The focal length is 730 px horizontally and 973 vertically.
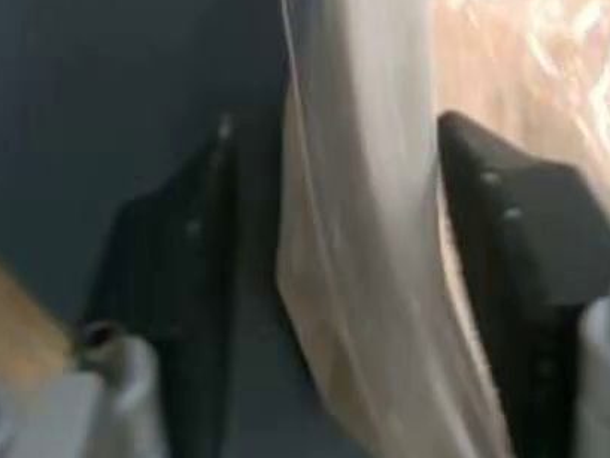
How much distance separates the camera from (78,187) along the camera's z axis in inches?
4.96

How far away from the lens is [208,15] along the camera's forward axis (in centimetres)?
15.4

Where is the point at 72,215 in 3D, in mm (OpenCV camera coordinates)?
(-40, -2, 125)

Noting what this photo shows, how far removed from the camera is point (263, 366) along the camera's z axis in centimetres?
15.1

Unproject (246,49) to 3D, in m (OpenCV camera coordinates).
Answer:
(-0.013, -0.030, 0.162)

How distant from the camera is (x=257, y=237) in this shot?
0.156m

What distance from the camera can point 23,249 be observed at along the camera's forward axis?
0.386 feet

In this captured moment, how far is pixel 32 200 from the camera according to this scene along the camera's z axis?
119mm

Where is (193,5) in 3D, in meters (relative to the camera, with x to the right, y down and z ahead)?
(-0.024, -0.036, 0.152)

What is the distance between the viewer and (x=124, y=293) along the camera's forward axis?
8.8 centimetres

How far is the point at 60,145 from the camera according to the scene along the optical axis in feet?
0.409

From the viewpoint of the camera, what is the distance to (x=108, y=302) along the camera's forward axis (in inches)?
3.48
